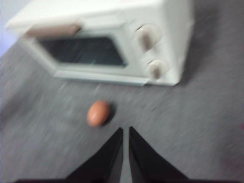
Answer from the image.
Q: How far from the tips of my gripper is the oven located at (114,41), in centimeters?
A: around 22.6 centimeters
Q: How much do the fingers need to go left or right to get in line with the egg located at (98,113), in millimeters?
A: left 55 millimeters
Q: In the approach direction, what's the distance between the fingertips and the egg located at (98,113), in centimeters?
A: around 21.4 centimeters
